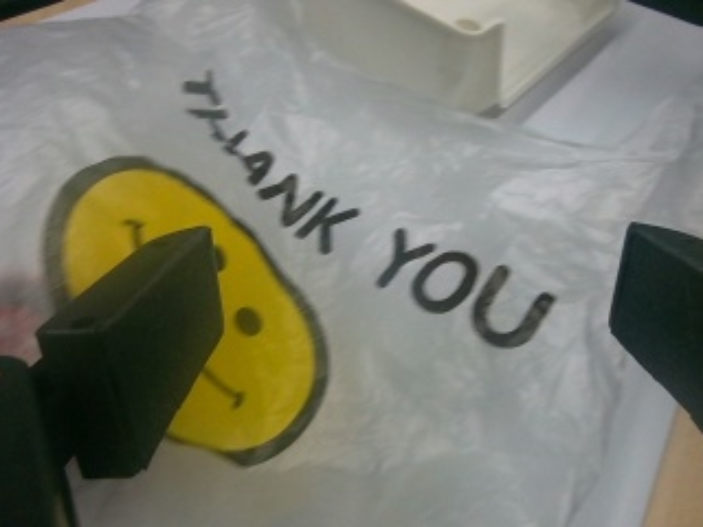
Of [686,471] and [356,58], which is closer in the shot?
[686,471]

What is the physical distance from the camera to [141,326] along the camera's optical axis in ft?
0.23

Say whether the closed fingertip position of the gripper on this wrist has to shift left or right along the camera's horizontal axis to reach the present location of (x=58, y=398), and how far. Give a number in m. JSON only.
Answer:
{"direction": "left", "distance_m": 0.056}

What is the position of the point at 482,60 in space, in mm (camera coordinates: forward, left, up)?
(295, -83, 129)

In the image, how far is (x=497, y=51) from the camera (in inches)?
11.72

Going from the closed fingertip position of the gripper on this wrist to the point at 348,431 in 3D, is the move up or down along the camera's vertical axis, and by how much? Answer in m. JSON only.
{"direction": "down", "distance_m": 0.059}

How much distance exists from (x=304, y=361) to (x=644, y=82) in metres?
0.42

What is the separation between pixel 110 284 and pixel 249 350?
0.11 metres

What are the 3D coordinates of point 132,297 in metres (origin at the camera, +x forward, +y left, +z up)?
(0.070, 0.031, -0.005)

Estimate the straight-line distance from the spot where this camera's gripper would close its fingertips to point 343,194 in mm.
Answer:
126

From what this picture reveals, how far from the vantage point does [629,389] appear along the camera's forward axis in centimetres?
23.4

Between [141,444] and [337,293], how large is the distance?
0.435 feet

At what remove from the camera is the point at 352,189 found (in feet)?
0.76

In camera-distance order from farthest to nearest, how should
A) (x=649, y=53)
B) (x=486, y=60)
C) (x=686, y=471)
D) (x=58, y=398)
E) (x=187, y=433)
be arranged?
(x=649, y=53) → (x=486, y=60) → (x=686, y=471) → (x=187, y=433) → (x=58, y=398)

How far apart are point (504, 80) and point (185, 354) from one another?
0.38 metres

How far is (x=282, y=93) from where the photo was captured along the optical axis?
0.27m

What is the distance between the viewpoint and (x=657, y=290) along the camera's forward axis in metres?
0.09

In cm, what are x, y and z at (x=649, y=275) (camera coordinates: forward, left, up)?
(8.9, -5.8, -0.2)

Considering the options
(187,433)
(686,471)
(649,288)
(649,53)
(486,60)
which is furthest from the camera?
(649,53)

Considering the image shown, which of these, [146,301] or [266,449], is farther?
[266,449]

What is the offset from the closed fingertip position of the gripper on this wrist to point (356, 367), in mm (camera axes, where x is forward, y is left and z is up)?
(74, 16, -38)

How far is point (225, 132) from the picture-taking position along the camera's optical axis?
0.24 meters

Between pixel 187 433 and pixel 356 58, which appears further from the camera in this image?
pixel 356 58

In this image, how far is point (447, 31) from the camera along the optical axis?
0.28 m

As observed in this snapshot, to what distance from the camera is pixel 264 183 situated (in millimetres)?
234

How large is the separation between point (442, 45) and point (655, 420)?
0.798 feet

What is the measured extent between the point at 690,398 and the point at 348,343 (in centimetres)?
12.6
